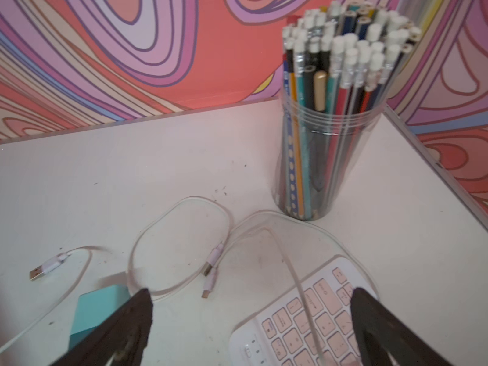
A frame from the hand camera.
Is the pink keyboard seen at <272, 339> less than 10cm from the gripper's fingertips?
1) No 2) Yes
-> 1
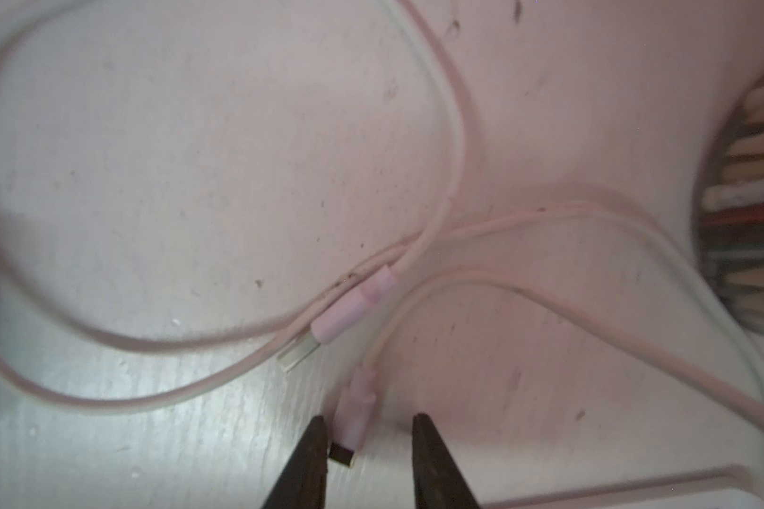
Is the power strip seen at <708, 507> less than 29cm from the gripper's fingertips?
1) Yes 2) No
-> 1
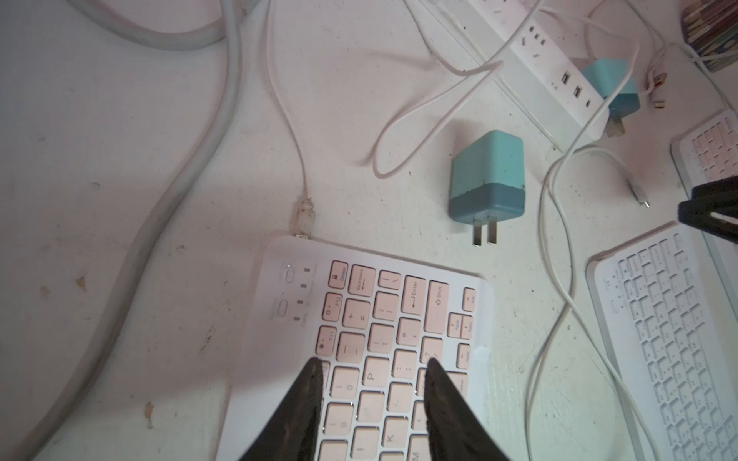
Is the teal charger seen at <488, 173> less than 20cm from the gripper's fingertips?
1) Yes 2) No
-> 1
